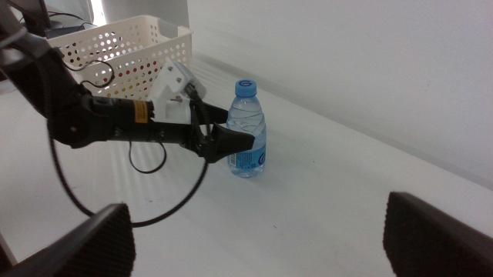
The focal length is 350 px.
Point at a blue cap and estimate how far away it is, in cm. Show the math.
Position in the image: (245, 85)
Edge pixels: (235, 88), (256, 88)
Apparent size = 256 - 235 = 21 px
True size ~ 3.0 cm
Depth = focal length * true size / apparent size = 350 * 3.0 / 21 = 50.0 cm
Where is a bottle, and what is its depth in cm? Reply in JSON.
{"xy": [245, 121], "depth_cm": 52.2}
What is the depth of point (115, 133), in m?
0.426
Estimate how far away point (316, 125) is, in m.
0.702
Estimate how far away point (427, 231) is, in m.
0.092
